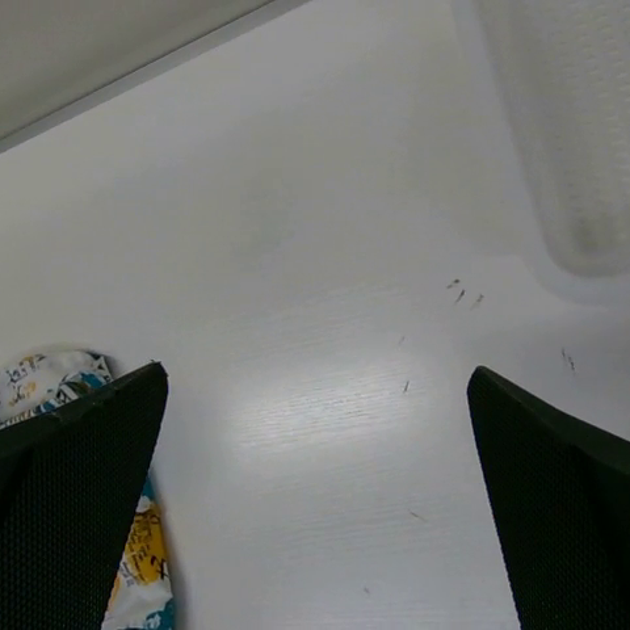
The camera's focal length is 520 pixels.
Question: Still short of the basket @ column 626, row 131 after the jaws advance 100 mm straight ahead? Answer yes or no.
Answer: yes

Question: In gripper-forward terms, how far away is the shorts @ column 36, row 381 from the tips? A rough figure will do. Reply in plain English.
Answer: It's 180 mm.

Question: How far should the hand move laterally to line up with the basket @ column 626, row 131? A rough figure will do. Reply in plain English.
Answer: 210 mm to the right to line up with the basket @ column 626, row 131.

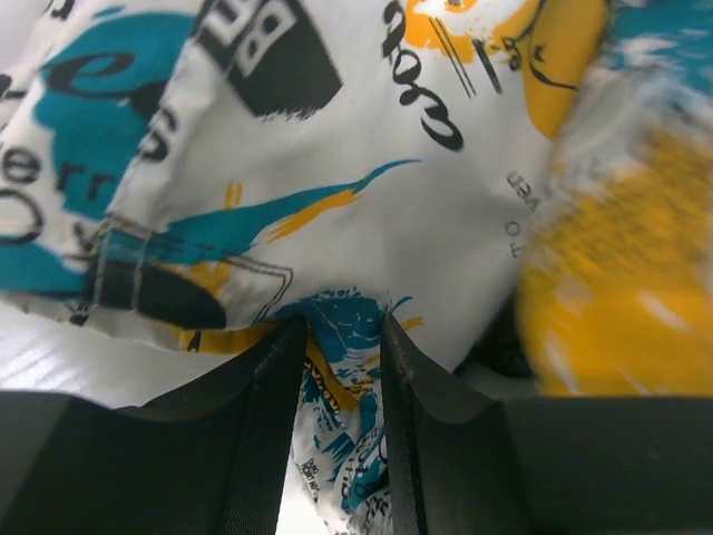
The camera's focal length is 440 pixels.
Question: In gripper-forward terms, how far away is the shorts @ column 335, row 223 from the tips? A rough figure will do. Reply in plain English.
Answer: It's 13 mm.

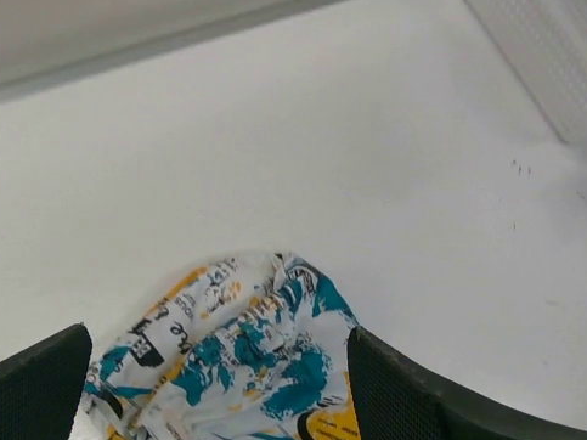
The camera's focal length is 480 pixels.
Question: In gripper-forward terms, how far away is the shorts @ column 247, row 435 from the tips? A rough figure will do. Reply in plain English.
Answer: It's 74 mm.

